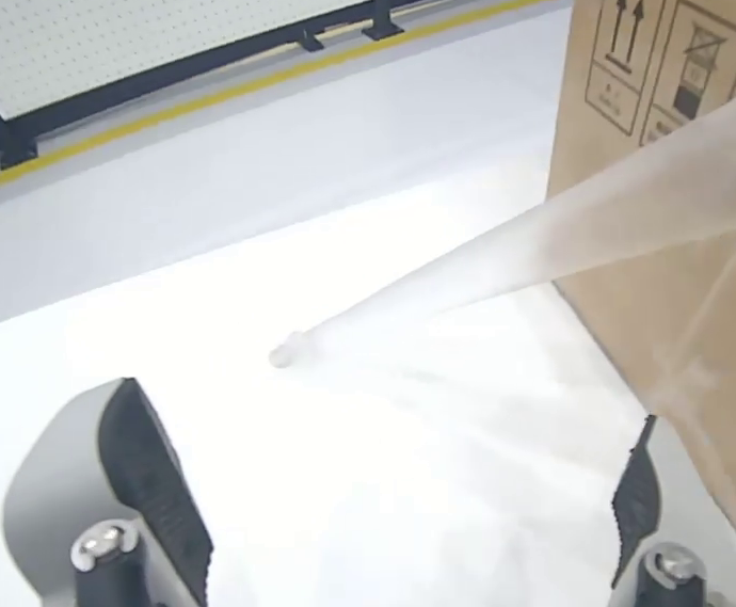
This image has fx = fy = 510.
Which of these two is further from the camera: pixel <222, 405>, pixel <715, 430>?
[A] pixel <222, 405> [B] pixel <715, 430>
[A]
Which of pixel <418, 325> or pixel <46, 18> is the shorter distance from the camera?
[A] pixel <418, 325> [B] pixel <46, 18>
[A]
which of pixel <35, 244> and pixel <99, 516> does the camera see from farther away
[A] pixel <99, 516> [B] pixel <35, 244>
[B]
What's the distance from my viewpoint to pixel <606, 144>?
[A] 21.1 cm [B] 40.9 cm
[A]
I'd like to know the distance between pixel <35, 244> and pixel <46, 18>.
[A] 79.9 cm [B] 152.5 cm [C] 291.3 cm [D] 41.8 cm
[A]
